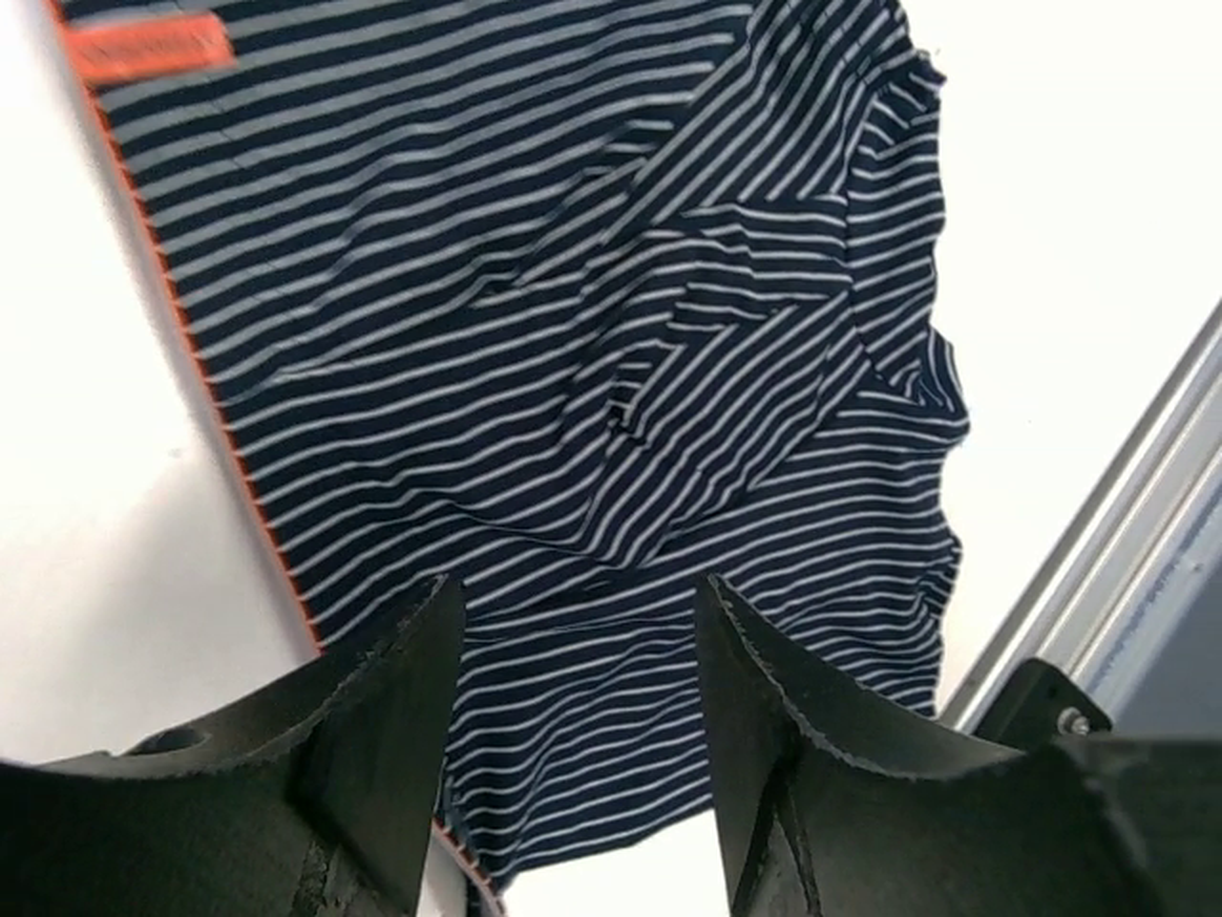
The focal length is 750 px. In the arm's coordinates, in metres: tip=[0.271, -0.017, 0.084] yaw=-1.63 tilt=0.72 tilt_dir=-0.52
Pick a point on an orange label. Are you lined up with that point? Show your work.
Orange label: at (184, 42)
Spot straight below the gripper: (498, 499)
Offset right in the image ≈ -0.069 m
Offset up in the image ≈ 0.113 m
Image right, in the arm's axes = (cos(yaw), sin(yaw)) = (cos(-1.63), sin(-1.63)) = (-0.059, -0.998)
Image up, in the arm's axes = (-sin(yaw), cos(yaw)) = (0.998, -0.059)
Move = offset right × image right + offset up × image up = -0.069 × (-0.059, -0.998) + 0.113 × (0.998, -0.059) = (0.117, 0.062) m
New position = tip + move = (0.271, -0.017) + (0.117, 0.062) = (0.388, 0.045) m
Distance to move = √(0.117² + 0.062²) = 0.132 m
Lined up (within 0.02 m)? 0.132 ≥ 0.02, so no
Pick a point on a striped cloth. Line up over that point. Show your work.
Striped cloth: at (554, 287)
Spot straight below the gripper: (498, 499)
Offset right in the image ≈ 0.017 m
Offset up in the image ≈ 0.060 m
Image right, in the arm's axes = (cos(yaw), sin(yaw)) = (cos(-1.63), sin(-1.63)) = (-0.059, -0.998)
Image up, in the arm's axes = (-sin(yaw), cos(yaw)) = (0.998, -0.059)
Move = offset right × image right + offset up × image up = 0.017 × (-0.059, -0.998) + 0.060 × (0.998, -0.059) = (0.059, -0.021) m
New position = tip + move = (0.271, -0.017) + (0.059, -0.021) = (0.330, -0.038) m
Distance to move = √(0.059² + (-0.021)²) = 0.063 m
Already lined up (within 0.02 m)? 0.063 ≥ 0.02, so no
